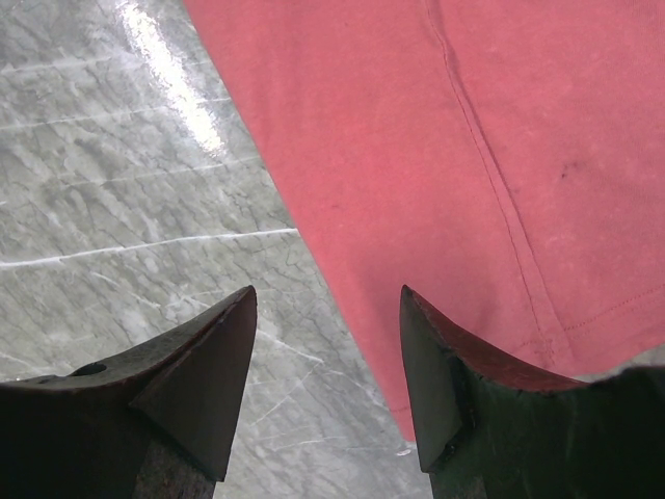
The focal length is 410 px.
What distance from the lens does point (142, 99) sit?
0.221m

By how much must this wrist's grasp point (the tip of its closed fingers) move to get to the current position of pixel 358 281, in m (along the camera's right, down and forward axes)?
(0.015, 0.001, 0.085)

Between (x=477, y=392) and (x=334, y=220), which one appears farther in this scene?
(x=334, y=220)

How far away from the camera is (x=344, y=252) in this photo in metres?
0.231

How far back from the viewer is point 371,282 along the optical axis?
0.234m

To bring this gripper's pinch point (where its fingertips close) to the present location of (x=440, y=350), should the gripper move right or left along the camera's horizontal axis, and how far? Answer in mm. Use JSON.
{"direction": "right", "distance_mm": 27}

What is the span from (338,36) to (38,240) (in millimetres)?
212

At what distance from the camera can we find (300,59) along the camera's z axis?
20.8cm

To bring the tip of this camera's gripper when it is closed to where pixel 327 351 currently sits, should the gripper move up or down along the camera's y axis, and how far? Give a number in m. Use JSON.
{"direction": "down", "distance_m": 0.045}

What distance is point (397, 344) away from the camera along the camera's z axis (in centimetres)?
24.2

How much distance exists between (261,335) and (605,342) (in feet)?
0.663

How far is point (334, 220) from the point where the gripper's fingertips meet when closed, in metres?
0.085

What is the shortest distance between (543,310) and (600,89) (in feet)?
0.390

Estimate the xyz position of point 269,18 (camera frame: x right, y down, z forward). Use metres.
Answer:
(-0.036, -0.115, 0.204)

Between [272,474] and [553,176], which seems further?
[272,474]

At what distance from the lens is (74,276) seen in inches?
9.84

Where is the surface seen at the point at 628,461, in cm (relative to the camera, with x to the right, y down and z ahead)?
(2.5, 1.9, 3.5)

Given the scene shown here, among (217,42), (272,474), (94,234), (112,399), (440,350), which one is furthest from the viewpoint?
(272,474)

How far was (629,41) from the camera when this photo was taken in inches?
7.67

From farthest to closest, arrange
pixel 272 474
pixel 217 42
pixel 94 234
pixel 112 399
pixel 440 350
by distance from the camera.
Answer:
pixel 272 474
pixel 94 234
pixel 217 42
pixel 440 350
pixel 112 399

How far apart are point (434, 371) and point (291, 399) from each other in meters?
0.191

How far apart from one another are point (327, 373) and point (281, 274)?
69 mm

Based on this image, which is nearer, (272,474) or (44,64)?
(44,64)

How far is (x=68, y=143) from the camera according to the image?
0.230 meters

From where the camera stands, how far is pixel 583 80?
20.1 cm

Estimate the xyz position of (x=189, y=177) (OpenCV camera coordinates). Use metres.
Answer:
(-0.085, -0.039, 0.229)

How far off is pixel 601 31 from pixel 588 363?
7.01 inches
